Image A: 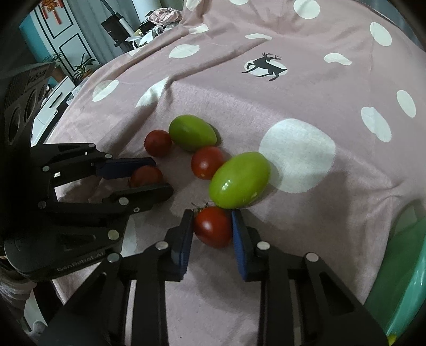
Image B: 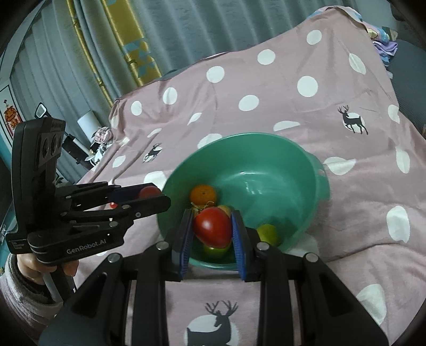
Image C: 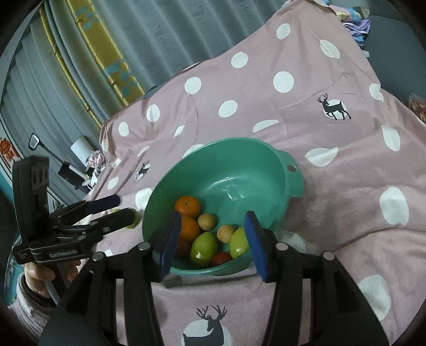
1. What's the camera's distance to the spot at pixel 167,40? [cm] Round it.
approximately 71 centimetres
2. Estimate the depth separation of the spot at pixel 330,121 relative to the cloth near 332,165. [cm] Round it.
approximately 8 centimetres
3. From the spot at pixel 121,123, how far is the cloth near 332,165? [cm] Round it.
approximately 81 centimetres
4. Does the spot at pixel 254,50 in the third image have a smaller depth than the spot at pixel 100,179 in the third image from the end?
no
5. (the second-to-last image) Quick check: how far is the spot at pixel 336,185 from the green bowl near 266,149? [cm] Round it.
approximately 13 centimetres
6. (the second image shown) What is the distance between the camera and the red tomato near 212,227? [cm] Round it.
approximately 10 centimetres
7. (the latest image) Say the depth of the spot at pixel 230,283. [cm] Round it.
approximately 15 centimetres
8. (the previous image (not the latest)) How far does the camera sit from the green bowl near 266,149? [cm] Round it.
approximately 25 centimetres
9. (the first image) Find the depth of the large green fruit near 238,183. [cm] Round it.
approximately 11 centimetres
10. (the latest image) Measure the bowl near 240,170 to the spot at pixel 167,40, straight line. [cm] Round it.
approximately 96 centimetres
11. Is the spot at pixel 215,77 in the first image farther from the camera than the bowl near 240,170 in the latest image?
no
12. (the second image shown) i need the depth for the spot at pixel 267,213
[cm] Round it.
approximately 23 centimetres
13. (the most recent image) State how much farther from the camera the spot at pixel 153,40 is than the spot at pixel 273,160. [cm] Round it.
approximately 51 centimetres
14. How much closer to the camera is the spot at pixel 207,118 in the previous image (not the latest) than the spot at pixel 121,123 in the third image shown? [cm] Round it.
15 centimetres
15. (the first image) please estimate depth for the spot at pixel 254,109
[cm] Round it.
approximately 14 centimetres
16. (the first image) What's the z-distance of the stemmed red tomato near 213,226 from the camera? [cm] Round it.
approximately 10 centimetres
